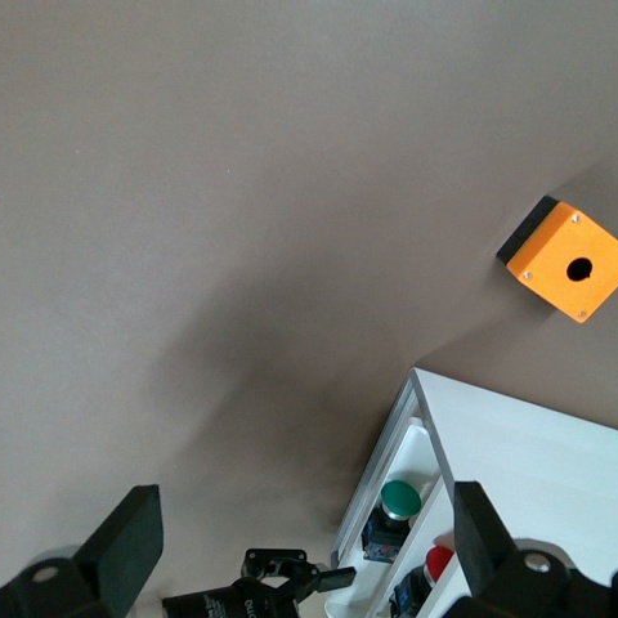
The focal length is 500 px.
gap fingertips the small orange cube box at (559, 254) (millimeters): 325
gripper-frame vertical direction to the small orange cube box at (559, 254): up
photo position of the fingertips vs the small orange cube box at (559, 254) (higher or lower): lower
